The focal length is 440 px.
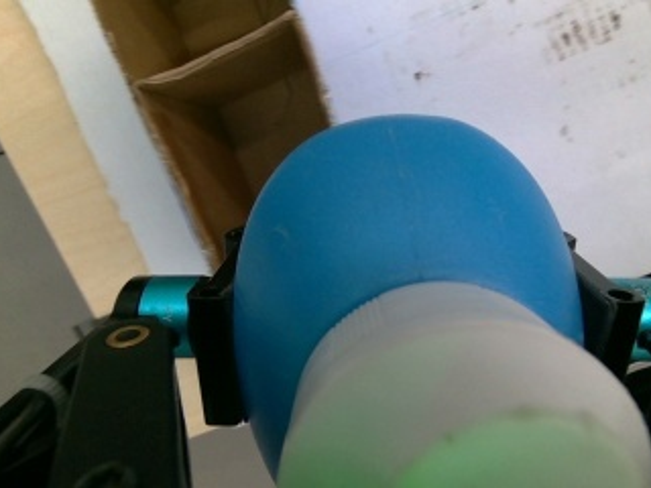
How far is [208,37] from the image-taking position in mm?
395

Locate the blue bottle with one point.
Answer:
(403, 245)

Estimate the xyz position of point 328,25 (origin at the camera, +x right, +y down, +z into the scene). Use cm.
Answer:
(0.3, -19.2, 38.7)

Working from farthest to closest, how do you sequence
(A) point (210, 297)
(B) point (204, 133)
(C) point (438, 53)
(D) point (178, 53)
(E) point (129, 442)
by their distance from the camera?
1. (C) point (438, 53)
2. (D) point (178, 53)
3. (B) point (204, 133)
4. (A) point (210, 297)
5. (E) point (129, 442)

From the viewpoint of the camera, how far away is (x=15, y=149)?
0.440 m

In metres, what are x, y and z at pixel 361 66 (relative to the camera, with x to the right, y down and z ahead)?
(0.032, -0.159, 0.392)

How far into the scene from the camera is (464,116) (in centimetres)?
39.5

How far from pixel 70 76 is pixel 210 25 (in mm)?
137

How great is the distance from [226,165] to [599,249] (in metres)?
0.355

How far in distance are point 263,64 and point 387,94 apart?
134mm

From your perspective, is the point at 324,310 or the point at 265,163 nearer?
the point at 324,310

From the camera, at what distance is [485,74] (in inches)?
15.22

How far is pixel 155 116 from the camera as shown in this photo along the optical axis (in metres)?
0.252

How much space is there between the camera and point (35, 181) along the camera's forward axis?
1.457ft

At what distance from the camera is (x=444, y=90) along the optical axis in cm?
39.2

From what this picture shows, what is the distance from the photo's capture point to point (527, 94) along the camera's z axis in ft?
1.271

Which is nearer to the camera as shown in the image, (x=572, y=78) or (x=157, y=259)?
(x=572, y=78)

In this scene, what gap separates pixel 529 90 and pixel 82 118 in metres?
0.410

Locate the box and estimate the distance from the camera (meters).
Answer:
(232, 112), 0.403 meters
